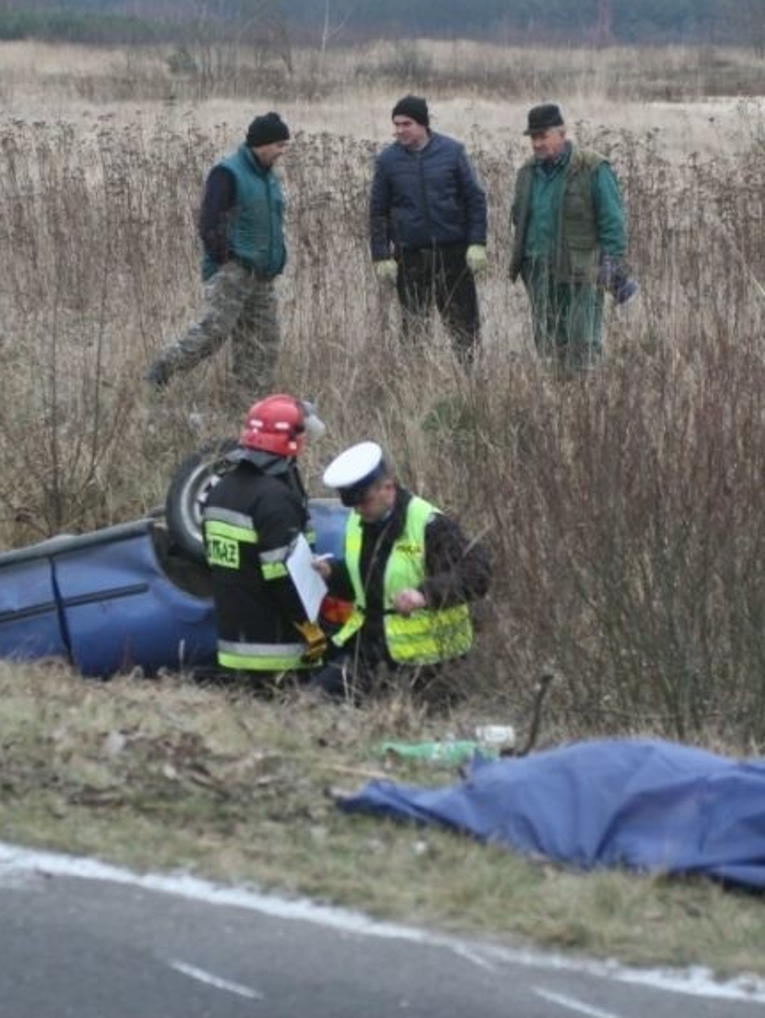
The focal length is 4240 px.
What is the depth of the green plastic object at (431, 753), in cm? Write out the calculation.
Opposite edges: (384, 753), (494, 753)
True size ~ 32.8 cm
Size in pixels = 494 - 384 = 110 px
Depth = focal length * true size / size in pixels = 4240 * 32.8 / 110 = 1264.3 cm
